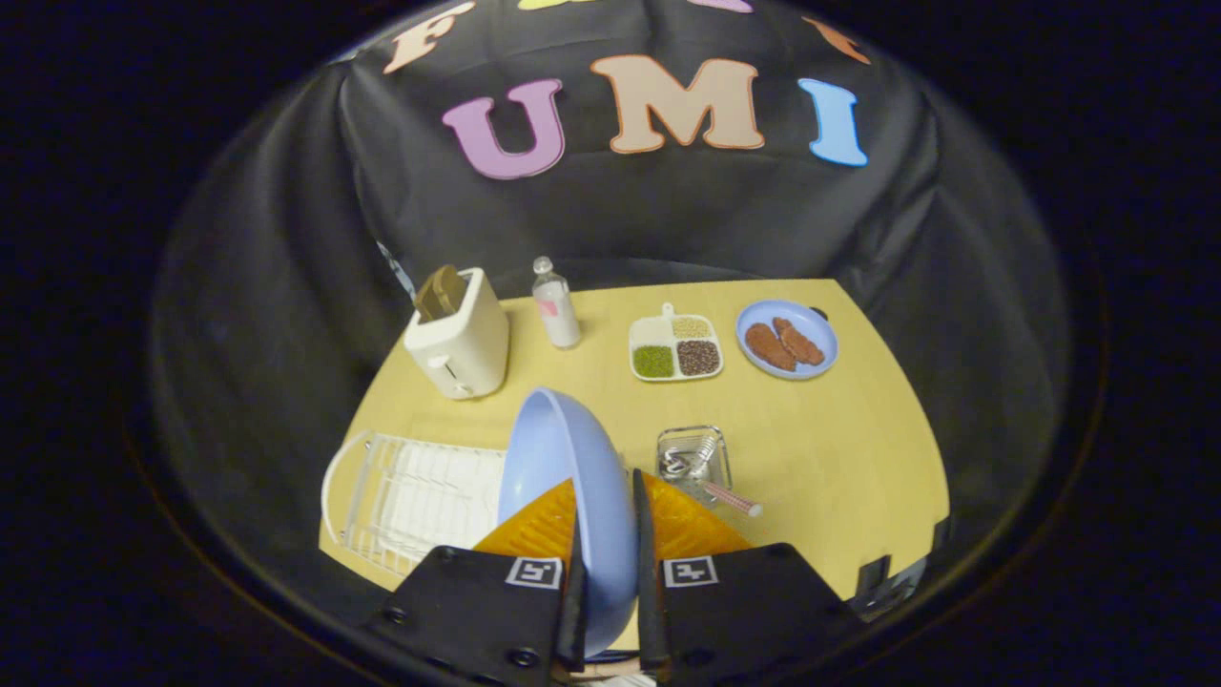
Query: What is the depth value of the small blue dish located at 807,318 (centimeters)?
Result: It's 55.9 cm away.
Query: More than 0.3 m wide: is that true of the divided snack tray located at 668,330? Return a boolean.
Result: false
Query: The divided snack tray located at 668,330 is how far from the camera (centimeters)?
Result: About 59.6 cm from the camera.
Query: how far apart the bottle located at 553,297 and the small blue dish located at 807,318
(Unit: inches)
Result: 19.8 in or so.
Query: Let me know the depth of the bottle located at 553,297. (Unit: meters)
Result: Maybe 0.519 m.
